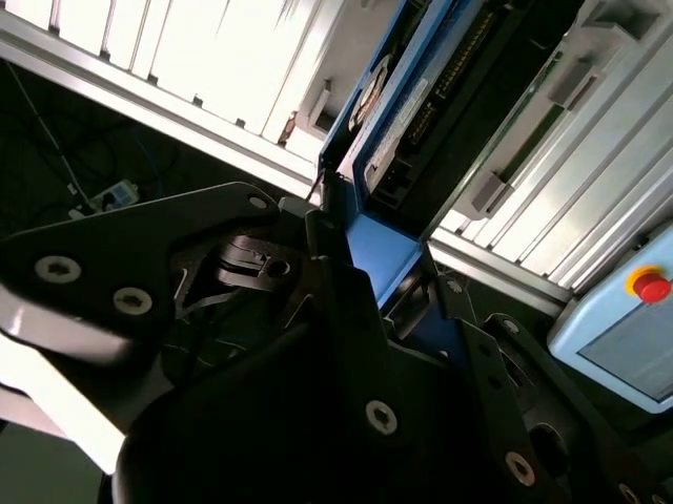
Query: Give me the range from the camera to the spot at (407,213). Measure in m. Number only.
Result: 0.126
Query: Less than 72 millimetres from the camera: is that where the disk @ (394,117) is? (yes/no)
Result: no
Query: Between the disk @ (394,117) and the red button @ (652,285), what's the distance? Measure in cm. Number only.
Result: 39.5
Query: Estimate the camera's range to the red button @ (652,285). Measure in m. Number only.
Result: 0.396
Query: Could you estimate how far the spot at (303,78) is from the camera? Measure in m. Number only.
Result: 0.349
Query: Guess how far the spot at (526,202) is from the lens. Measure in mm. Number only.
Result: 410
